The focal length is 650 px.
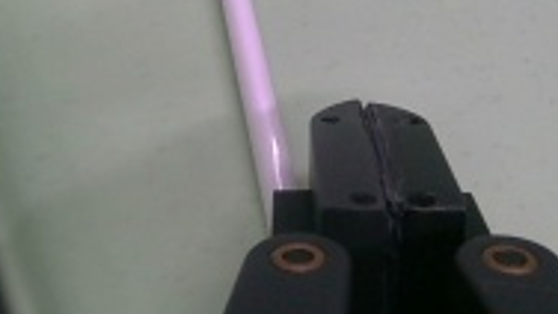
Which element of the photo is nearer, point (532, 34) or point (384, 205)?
point (384, 205)

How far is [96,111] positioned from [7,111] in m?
0.014

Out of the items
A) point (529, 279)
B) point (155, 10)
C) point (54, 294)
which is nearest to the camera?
point (529, 279)

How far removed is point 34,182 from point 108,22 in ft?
0.107

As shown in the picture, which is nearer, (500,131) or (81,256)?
(81,256)

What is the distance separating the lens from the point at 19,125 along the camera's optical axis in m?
0.108

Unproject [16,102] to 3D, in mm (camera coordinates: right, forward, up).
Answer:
(-44, 110, 9)

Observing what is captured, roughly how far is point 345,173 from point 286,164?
33 millimetres

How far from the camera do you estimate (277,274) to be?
69mm

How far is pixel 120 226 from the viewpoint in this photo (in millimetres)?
106

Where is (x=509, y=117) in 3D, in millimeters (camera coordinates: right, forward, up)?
(47, 129, 8)

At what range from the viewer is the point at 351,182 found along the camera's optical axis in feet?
0.267

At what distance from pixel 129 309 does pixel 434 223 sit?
5.1 centimetres

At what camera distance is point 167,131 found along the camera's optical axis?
0.113 metres

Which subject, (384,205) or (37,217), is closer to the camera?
(384,205)

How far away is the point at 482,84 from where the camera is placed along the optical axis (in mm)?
131

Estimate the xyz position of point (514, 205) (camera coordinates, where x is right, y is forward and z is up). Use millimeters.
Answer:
(46, 123, -9)

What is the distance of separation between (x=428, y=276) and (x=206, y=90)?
0.187 feet

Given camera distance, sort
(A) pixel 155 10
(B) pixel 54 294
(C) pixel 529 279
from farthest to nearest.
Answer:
(A) pixel 155 10 > (B) pixel 54 294 > (C) pixel 529 279

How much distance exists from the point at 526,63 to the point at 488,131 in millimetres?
20

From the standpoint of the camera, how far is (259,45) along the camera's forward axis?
123 mm

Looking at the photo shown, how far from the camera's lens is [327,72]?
0.407 ft

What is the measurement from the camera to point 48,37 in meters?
0.115
